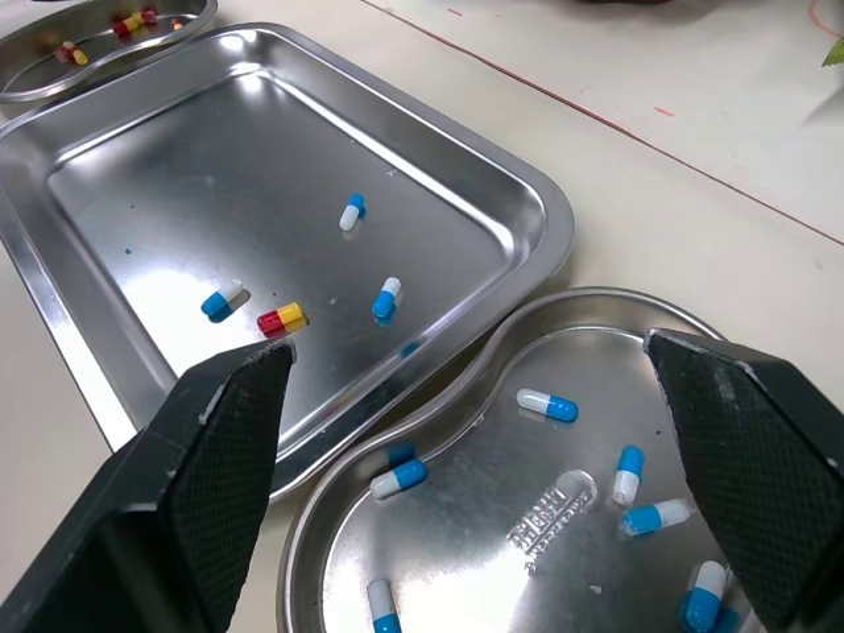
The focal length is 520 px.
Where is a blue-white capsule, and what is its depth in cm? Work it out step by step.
Position in the image: (555, 408)
Endpoints: (517, 394), (577, 414)
Apparent span = sqrt((577 - 517)^2 + (414 - 394)^2) = 63 px
Actual span: about 2.3 cm
Distance from the camera = focal length * actual span / apparent span = 520 * 2.3 / 63 = 19.0 cm
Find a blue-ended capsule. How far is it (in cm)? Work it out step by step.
Position in the image: (218, 302)
Endpoints: (208, 316), (241, 283)
Apparent span = sqrt((241 - 208)^2 + (316 - 283)^2) = 47 px
Actual span: about 2.1 cm
Distance from the camera = focal length * actual span / apparent span = 520 * 2.1 / 47 = 23.2 cm
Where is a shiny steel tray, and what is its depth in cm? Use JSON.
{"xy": [203, 170], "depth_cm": 30.0}
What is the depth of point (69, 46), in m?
0.39
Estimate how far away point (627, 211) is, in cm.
24.6
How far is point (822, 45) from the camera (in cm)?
31.3
